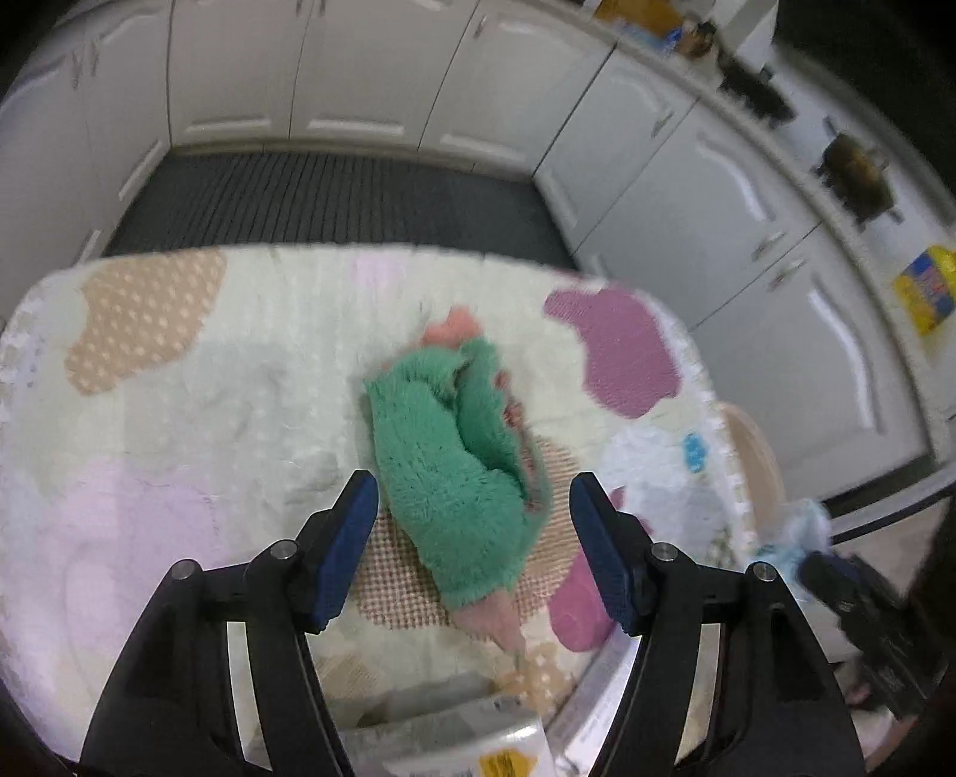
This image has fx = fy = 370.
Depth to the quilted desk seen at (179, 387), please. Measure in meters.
Depth: 0.138 m.
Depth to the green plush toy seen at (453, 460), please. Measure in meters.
Depth: 0.135 m.
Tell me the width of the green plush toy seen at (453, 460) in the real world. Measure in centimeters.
Approximately 6.0 cm.
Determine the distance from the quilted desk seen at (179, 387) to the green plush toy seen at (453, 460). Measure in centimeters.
Close to 13.9 cm.
